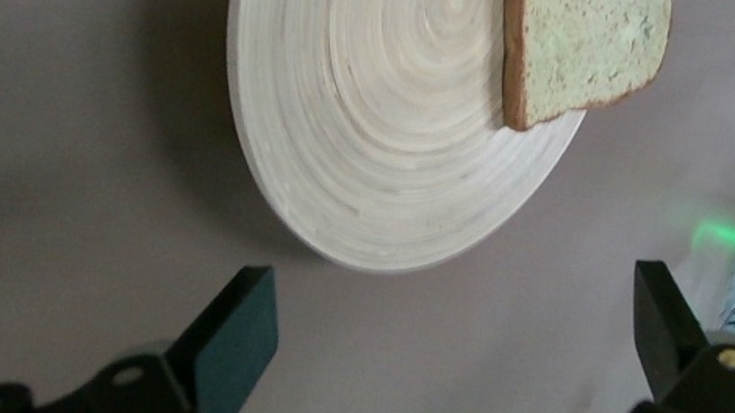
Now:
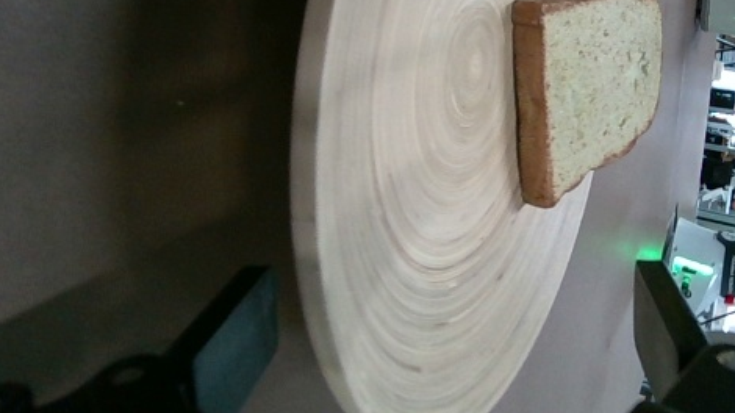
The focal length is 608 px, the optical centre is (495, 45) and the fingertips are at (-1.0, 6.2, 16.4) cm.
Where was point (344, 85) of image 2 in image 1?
out of view
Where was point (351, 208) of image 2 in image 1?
[297, 78]
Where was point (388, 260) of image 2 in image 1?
[338, 126]
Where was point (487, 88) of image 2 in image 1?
[469, 22]
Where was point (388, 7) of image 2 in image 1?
out of view
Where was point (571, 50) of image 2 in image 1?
[555, 2]
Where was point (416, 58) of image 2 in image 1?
out of view
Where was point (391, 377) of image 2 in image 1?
[322, 202]
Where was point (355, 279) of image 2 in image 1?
[294, 125]
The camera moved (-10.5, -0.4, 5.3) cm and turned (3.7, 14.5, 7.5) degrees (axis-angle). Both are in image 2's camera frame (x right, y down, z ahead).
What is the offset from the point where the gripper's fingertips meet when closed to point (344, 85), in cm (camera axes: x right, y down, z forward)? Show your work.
Same point in image 1: out of view, so can't triangulate
Depth by eye ≈ 17.0 cm
Right of the camera = (x - centre x) × depth / focal length = (344 - 495) × 17.0 / 608 = -4.2 cm
Down from the camera = (y - centre y) × depth / focal length = (85 - 45) × 17.0 / 608 = 1.1 cm
From the fingertips = (right, down, depth) - fingertips = (-4.2, 1.1, 17.0) - (-1.0, 6.2, 16.4) = (-3.2, -5.1, 0.6) cm
Between the fingers? no
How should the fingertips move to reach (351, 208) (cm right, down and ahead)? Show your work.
Same point in image 1: (297, 78)
Lens distortion: small
Without the rotation = (297, 78) rotated by (-3.7, -14.5, -7.5) degrees = (115, 165)
Shift in x = 115 - 351 = -236 px
Pixels from centre = 115 - 495 = -380 px
Depth = (focal length × move right - pixels from centre × move ahead) / shift = (608 × (-10.5) - (-380) × 5.3) / (-236) = (-6384 - (-2014)) / (-236) = -4370 / (-236) = 18.5 cm
Right of the camera = (x - centre x) × depth / focal length = (351 - 495) × 18.5 / 608 = -4.4 cm
Down from the camera = (y - centre y) × depth / focal length = (208 - 45) × 18.5 / 608 = 5.0 cm
From the fingertips = (right, down, depth) - fingertips = (-4.4, 5.0, 18.5) - (-1.0, 6.2, 16.4) = (-3.4, -1.2, 2.1) cm
Between the fingers? no
